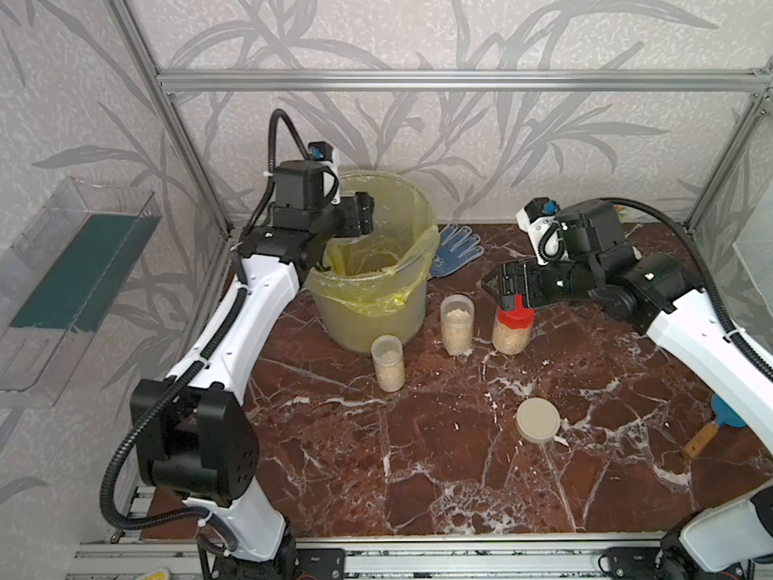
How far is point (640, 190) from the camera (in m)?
1.211
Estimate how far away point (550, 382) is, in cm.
96.4
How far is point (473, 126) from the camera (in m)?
1.067
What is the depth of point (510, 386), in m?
0.957
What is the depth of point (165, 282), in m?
1.028
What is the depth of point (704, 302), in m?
0.510
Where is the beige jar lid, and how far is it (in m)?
(538, 420), 0.896 m
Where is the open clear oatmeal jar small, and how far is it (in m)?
(389, 361), 0.874 m
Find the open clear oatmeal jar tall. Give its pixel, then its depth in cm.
(457, 310), 97.9 cm
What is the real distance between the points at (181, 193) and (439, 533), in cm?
87.9
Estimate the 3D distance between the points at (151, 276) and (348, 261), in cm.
38.8
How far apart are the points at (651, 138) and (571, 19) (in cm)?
35.2
